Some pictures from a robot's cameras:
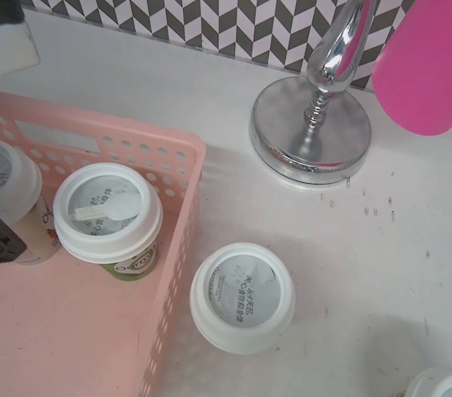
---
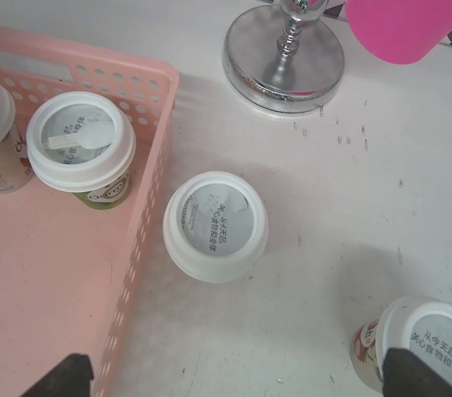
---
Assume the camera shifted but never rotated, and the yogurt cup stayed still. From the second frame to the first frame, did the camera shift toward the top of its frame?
yes
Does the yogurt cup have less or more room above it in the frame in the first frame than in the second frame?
more
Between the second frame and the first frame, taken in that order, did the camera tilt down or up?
up
